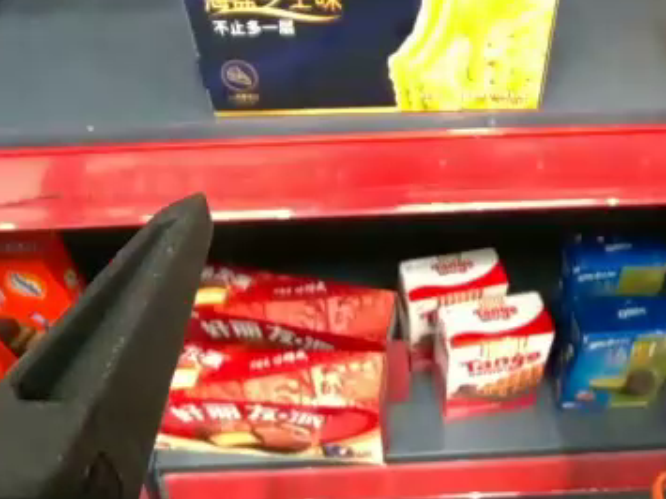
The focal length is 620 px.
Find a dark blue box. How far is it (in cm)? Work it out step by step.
Pixel: (363, 2)
Endpoints: (186, 6), (556, 6)
Apparent span = 556 - 186 = 370 px
True span ~ 16.5 cm
Distance = focal length * true span / apparent span = 620 * 16.5 / 370 = 27.6 cm
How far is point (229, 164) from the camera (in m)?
0.31
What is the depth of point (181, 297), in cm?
10.5
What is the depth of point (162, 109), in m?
0.31
